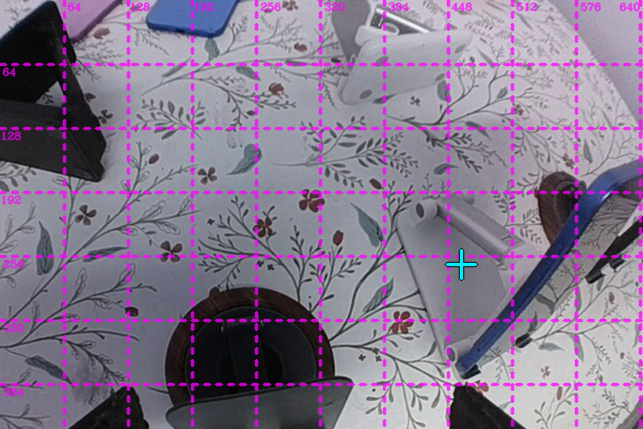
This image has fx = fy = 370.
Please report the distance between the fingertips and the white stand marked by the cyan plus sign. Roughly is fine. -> 0.19 m
